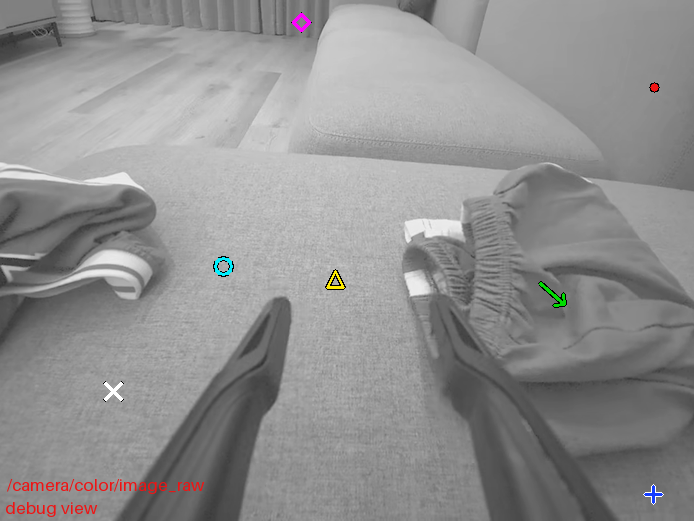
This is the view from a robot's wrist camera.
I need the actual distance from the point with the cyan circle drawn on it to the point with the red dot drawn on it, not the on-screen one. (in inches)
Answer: Roughly 29.1 inches
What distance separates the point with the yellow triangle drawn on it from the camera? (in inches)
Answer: Roughly 8.9 inches
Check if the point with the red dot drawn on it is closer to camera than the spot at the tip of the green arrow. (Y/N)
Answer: N
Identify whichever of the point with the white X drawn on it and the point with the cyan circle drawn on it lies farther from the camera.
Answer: The point with the cyan circle drawn on it
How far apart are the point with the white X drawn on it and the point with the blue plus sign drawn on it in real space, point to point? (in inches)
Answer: Roughly 9.9 inches
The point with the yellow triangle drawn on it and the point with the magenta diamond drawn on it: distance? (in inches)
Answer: Roughly 144.2 inches
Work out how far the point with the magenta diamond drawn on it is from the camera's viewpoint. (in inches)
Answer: Roughly 125.4 inches
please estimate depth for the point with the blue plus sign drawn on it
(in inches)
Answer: Roughly 5.5 inches
